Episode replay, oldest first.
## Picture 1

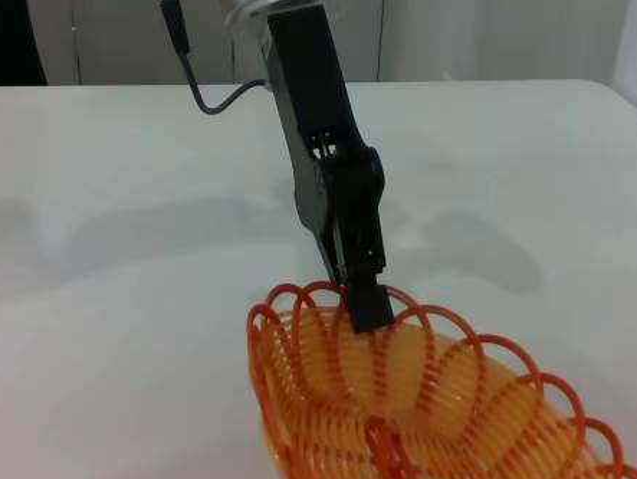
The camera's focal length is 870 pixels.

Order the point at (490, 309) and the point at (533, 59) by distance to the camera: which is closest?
The point at (490, 309).
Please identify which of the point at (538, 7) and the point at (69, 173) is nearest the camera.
The point at (69, 173).
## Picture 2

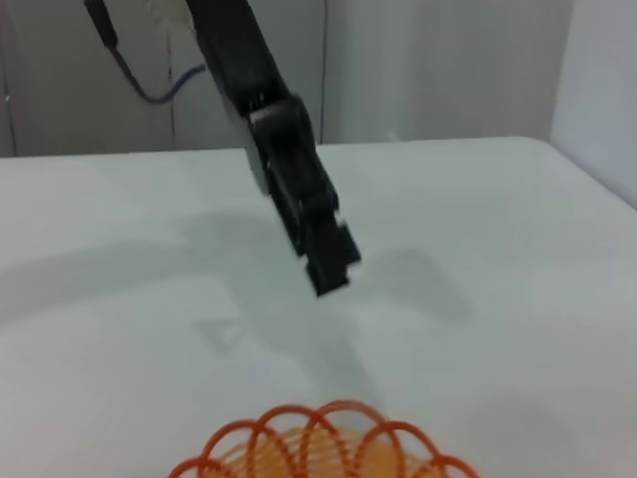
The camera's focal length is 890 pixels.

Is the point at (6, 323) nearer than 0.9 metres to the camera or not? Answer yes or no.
Yes.
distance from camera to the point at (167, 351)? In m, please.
About 0.514 metres.
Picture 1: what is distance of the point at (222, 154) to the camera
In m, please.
About 0.654 metres.
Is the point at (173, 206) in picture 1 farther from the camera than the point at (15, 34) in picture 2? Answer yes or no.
No.
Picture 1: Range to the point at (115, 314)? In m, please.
About 0.478 metres.
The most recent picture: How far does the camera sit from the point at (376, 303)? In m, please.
About 0.577 metres.
